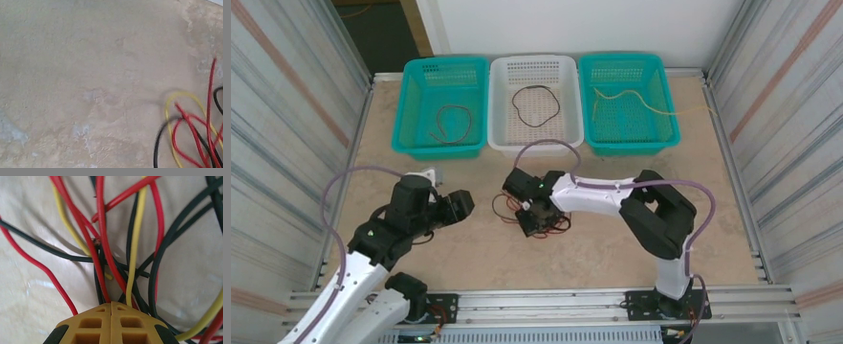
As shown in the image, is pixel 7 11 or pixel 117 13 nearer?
pixel 7 11

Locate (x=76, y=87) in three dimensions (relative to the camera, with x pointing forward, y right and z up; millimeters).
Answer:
(250, -28, -3)

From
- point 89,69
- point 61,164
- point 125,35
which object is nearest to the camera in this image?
point 61,164

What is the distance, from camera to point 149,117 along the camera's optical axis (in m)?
0.268

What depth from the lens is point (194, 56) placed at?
308mm

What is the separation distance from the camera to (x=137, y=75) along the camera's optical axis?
27.5 cm

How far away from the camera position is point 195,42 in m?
0.314

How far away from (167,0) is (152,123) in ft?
0.441

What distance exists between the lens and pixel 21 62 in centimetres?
23.9

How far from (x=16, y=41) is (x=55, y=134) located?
7.9 centimetres

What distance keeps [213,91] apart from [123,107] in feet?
0.364

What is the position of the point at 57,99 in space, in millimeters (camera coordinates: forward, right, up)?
(241, -43, -13)

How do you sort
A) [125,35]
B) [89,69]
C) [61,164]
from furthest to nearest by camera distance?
[125,35] > [89,69] > [61,164]

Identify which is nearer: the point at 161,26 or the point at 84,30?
the point at 84,30

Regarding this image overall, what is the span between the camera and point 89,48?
0.264 m

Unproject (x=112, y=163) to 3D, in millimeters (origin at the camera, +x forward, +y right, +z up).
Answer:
(243, 1, -68)

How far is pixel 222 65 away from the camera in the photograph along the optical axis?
320 millimetres

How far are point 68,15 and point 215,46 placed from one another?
16.6 cm

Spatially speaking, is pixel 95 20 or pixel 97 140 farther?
pixel 95 20

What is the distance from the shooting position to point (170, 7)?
31.3 cm

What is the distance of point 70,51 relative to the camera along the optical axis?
256 millimetres

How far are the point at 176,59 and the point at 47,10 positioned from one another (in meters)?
0.130

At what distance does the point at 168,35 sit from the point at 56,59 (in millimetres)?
120
